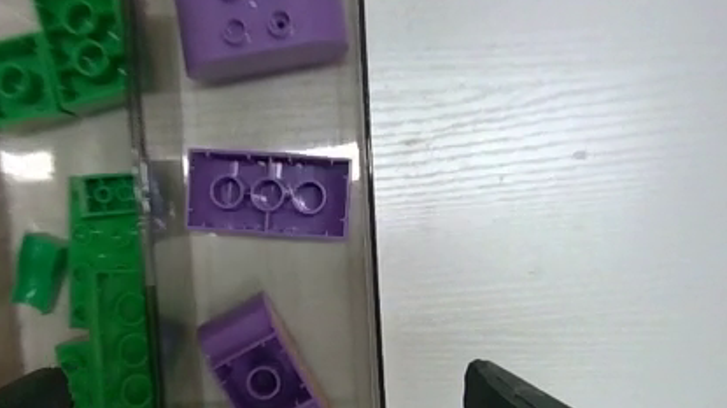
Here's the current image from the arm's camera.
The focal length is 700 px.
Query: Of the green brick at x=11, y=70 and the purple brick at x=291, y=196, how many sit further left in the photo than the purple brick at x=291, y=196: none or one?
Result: one
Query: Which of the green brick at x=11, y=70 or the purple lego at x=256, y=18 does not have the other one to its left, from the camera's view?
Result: the green brick
